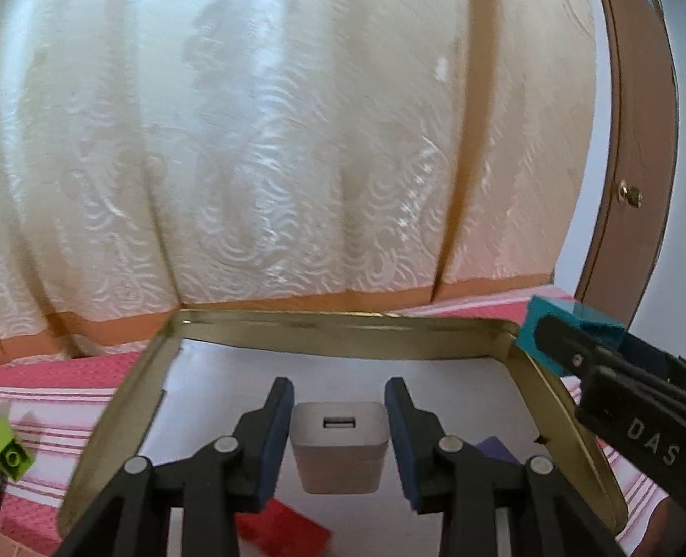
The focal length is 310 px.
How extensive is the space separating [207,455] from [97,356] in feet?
0.87

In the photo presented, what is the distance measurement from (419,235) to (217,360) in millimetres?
219

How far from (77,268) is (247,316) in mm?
165

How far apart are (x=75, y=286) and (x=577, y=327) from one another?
1.202 ft

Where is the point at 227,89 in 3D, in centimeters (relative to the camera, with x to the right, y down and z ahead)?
(-8.1, -13.9, 18.2)

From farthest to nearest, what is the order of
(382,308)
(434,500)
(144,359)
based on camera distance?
1. (382,308)
2. (144,359)
3. (434,500)

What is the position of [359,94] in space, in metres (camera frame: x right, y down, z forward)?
(0.015, -0.159, 0.232)

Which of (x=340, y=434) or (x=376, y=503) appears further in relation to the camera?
(x=376, y=503)

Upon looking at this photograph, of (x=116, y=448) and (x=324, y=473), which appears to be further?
(x=116, y=448)

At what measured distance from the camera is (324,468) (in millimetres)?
93

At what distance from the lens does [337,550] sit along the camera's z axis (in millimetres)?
113

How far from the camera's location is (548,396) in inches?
6.98

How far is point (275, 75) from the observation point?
0.595 feet

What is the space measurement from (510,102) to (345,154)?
177 millimetres

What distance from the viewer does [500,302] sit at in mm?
371

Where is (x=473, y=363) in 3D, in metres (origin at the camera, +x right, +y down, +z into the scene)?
(0.116, 0.073, 0.249)

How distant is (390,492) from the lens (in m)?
0.15

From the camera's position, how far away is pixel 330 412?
0.322 ft

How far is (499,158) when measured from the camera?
0.881ft

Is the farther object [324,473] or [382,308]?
[382,308]

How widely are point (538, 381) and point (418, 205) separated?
187 mm

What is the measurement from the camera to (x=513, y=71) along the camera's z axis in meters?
0.22

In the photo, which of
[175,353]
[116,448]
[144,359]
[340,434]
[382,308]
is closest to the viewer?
[340,434]
